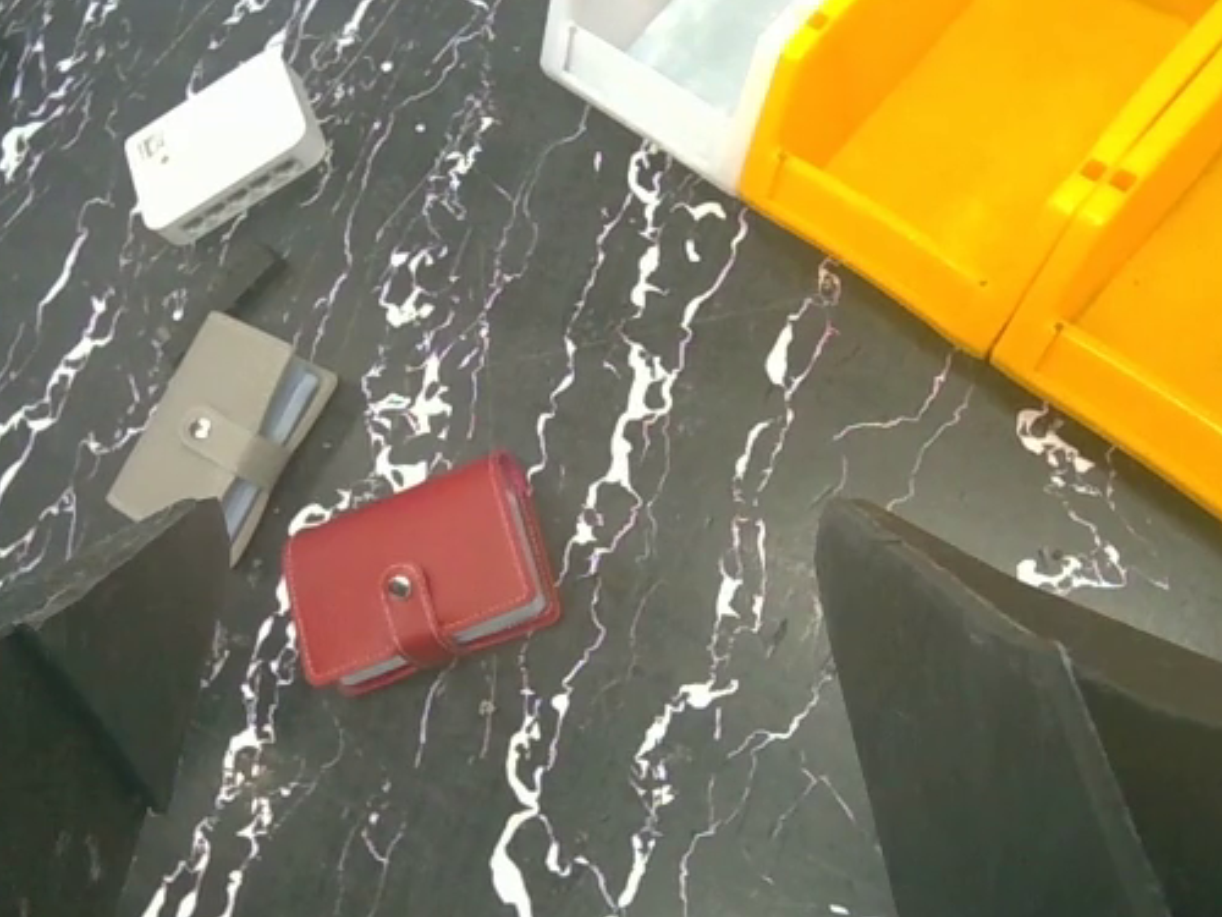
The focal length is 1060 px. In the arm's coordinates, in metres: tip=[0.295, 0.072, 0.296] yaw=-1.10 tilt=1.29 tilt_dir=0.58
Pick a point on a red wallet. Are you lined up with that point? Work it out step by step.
Red wallet: pixel (419, 578)
Where the gripper would land if lowered vertically: (785, 710)
Error right in the picture ≈ -0.134 m
Error up in the picture ≈ 0.054 m
Picture right, in the arm's axes = (cos(yaw), sin(yaw)) = (cos(-1.10), sin(-1.10)) = (0.454, -0.891)
Picture up, in the arm's axes = (-sin(yaw), cos(yaw)) = (0.891, 0.454)
Move = error right × picture right + error up × picture up = -0.134 × (0.454, -0.891) + 0.054 × (0.891, 0.454) = (-0.013, 0.144) m
Goal = tip + move = (0.295, 0.072) + (-0.013, 0.144) = (0.282, 0.216) m
Length of the move = √((-0.013)² + 0.144²) = 0.145 m
Lined up (within 0.02 m)? 0.145 ≥ 0.02, so no
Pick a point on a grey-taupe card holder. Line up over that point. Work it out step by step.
Grey-taupe card holder: pixel (245, 399)
Where the gripper would land if lowered vertically: (785, 710)
Error right in the picture ≈ -0.225 m
Error up in the picture ≈ 0.142 m
Picture right, in the arm's axes = (cos(yaw), sin(yaw)) = (cos(-1.10), sin(-1.10)) = (0.454, -0.891)
Picture up, in the arm's axes = (-sin(yaw), cos(yaw)) = (0.891, 0.454)
Move = error right × picture right + error up × picture up = -0.225 × (0.454, -0.891) + 0.142 × (0.891, 0.454) = (0.024, 0.265) m
Goal = tip + move = (0.295, 0.072) + (0.024, 0.265) = (0.319, 0.337) m
Length of the move = √(0.024² + 0.265²) = 0.266 m
Already lined up (within 0.02 m)? 0.266 ≥ 0.02, so no
